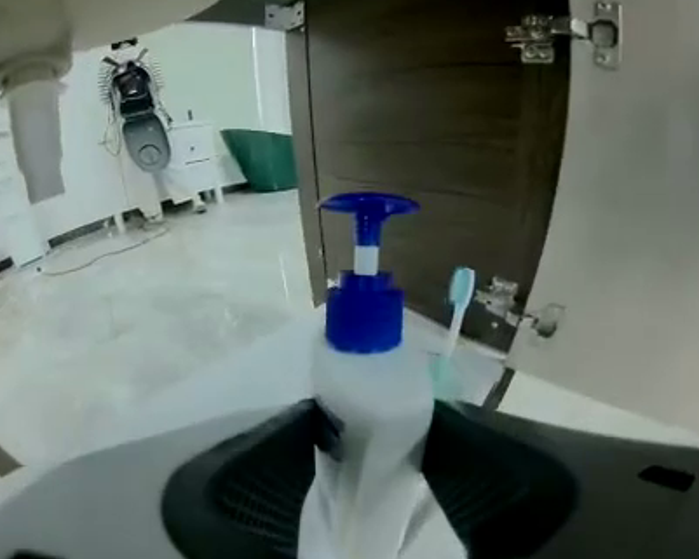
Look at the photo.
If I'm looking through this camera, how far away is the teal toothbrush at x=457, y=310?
8.1 inches
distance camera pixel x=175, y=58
76.0 inches
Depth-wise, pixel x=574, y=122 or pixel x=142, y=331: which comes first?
pixel x=574, y=122
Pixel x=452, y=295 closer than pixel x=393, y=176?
yes
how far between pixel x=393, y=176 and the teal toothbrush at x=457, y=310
9.0 inches
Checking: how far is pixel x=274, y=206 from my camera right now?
83.4 inches
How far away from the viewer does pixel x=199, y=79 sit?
86.5 inches
